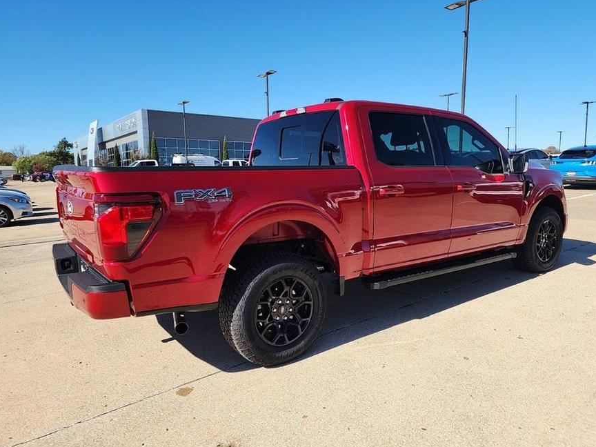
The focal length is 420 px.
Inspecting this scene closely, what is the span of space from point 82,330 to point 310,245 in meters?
2.19

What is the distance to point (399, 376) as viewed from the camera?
289cm

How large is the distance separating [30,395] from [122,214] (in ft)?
4.67

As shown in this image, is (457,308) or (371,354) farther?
(457,308)

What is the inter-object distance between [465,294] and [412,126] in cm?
196

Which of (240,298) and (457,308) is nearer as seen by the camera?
(240,298)

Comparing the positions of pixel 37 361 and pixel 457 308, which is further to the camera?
pixel 457 308

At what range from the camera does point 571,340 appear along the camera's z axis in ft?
11.1

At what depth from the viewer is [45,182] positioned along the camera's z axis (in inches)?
2434

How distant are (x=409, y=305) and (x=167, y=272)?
263 centimetres

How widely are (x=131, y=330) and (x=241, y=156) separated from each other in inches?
2501

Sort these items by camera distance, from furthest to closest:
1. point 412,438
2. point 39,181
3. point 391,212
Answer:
point 39,181 → point 391,212 → point 412,438

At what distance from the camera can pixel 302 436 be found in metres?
2.30

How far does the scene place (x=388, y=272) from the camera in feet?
12.6

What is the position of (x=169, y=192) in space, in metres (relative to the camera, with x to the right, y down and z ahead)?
(-0.77, -0.19, 2.52)

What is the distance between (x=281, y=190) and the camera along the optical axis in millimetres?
2967

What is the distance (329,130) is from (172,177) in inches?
64.9

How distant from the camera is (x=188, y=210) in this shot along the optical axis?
8.46 ft

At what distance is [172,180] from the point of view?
99.5 inches

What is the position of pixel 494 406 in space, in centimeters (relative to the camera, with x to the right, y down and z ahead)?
(119, 111, 252)

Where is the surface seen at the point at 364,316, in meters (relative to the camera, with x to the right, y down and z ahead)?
(0.64, 0.89, 4.02)

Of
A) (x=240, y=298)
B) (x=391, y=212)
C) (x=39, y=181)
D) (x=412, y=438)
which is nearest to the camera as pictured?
(x=412, y=438)

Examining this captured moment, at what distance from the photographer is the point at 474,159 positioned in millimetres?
4453
